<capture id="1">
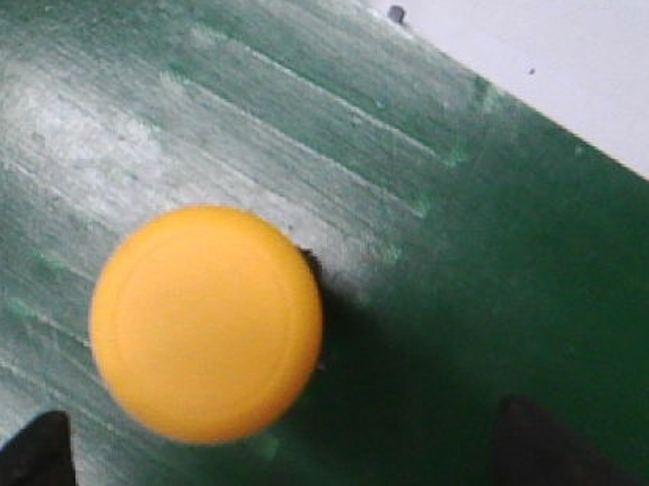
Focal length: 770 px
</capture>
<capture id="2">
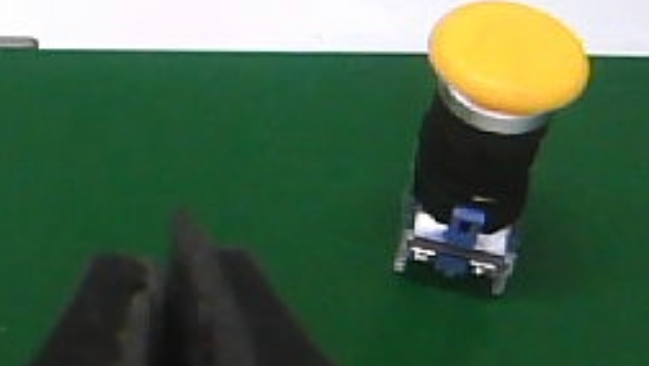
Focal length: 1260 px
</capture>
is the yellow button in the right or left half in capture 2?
right

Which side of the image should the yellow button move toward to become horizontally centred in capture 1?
right

